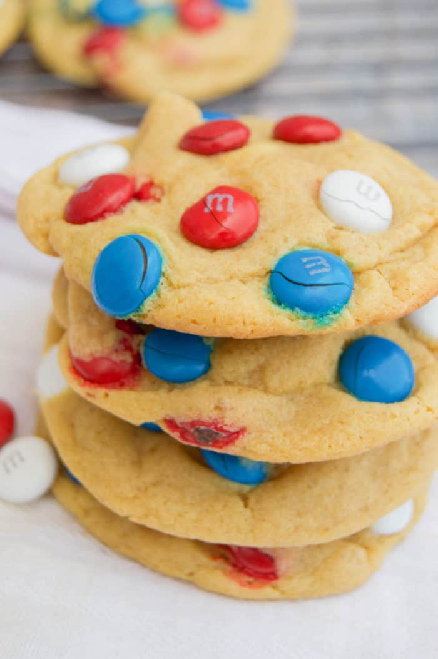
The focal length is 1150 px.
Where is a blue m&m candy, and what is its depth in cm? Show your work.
Pixel: (311, 282)
Edges: (270, 277), (353, 286)
Size in the image = √((353 - 270)² + (286 - 277)²) = 83 px
Real size ≈ 1.3 cm
Depth = focal length × real size / size in the image = 1150 × 1.3 / 83 = 18.0 cm
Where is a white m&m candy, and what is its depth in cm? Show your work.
Pixel: (355, 201)
Edges: (323, 181), (390, 223)
Size in the image = √((390 - 323)² + (223 - 181)²) = 79 px
Real size ≈ 1.3 cm
Depth = focal length × real size / size in the image = 1150 × 1.3 / 79 = 18.9 cm
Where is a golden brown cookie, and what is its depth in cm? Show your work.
Pixel: (238, 560)
Edges: (56, 497), (375, 571)
Size in the image = √((375 - 56)² + (571 - 497)²) = 327 px
Real size ≈ 6.2 cm
Depth = focal length × real size / size in the image = 1150 × 6.2 / 327 = 21.8 cm
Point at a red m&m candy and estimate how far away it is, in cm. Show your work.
Pixel: (221, 219)
Edges: (183, 232), (258, 206)
Size in the image = √((258 - 183)² + (232 - 206)²) = 79 px
Real size ≈ 1.3 cm
Depth = focal length × real size / size in the image = 1150 × 1.3 / 79 = 18.9 cm
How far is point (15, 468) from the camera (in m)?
0.230
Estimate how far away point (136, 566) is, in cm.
22.1
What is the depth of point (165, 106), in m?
0.219
